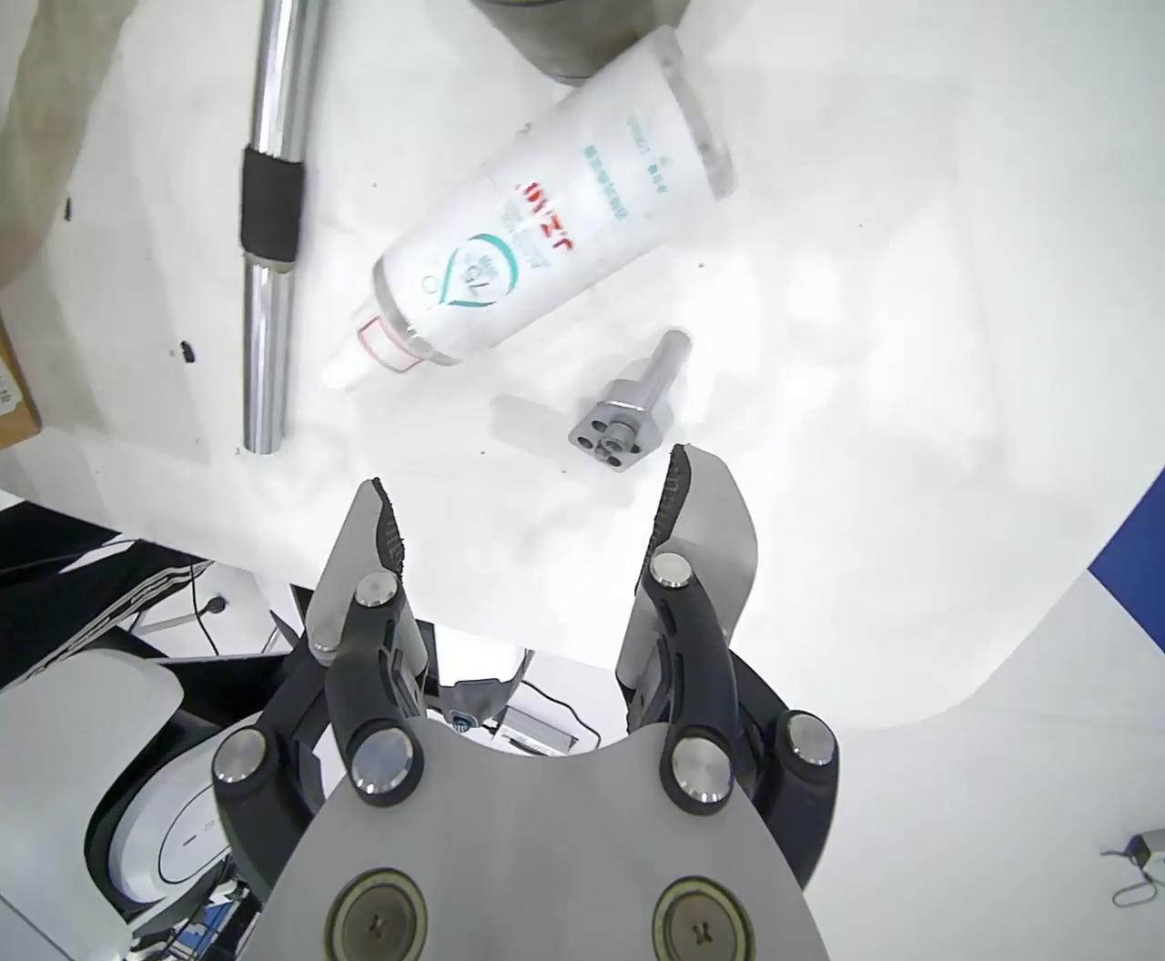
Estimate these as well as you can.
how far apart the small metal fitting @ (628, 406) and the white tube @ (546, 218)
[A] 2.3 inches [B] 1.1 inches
A
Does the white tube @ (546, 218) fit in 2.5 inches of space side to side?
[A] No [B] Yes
B
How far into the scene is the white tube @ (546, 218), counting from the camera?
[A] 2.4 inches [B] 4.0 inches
B
